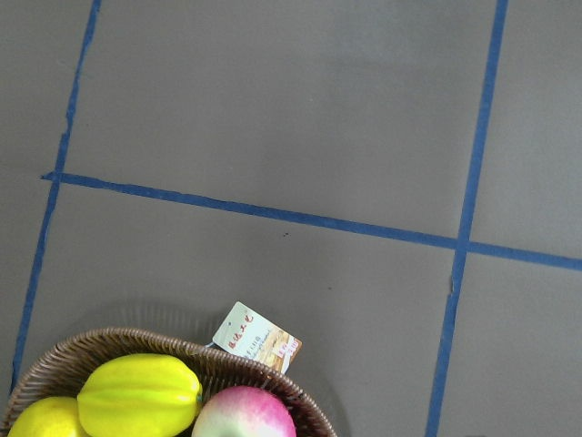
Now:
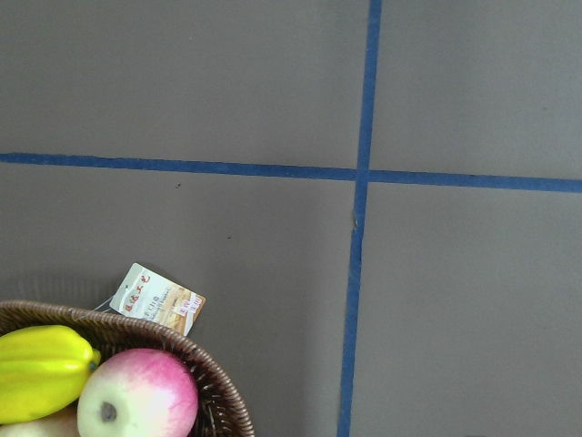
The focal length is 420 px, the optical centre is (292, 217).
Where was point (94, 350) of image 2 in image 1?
[199, 383]
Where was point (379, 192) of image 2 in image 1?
[477, 263]
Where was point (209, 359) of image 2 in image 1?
[314, 405]
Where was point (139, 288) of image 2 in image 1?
[242, 326]
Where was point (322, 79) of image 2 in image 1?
[432, 152]
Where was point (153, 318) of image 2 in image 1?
[254, 357]
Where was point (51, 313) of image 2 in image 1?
[165, 345]
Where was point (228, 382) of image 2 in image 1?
[330, 429]
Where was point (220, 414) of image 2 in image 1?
out of view
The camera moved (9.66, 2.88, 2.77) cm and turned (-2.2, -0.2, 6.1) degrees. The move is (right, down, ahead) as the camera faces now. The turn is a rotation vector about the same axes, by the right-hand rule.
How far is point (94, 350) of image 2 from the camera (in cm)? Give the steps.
Match in image 1: (199, 383)
Lens distortion: small
Corrected for the turn = (199, 383) rotated by (2.2, 0.2, -6.1) degrees = (219, 373)
Parallax in x = 219 - 94 = 125 px
Pixels from centre = 219 - 292 = -73 px
Depth = (focal length × move right - pixels from centre × move ahead) / parallax = (420 × 9.66 - (-73) × 2.77) / 125 = (4057.2 - (-202.21)) / 125 = 4259.41 / 125 = 34.1 cm
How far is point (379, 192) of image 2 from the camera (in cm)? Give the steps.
Match in image 1: (477, 263)
Lens distortion: small
Corrected for the turn = (477, 263) rotated by (2.2, 0.2, -6.1) degrees = (481, 227)
Parallax in x = 481 - 379 = 102 px
Pixels from centre = 481 - 292 = 189 px
Depth = (focal length × move right - pixels from centre × move ahead) / parallax = (420 × 9.66 - 189 × 2.77) / 102 = (4057.2 - 523.53) / 102 = 3533.67 / 102 = 34.6 cm
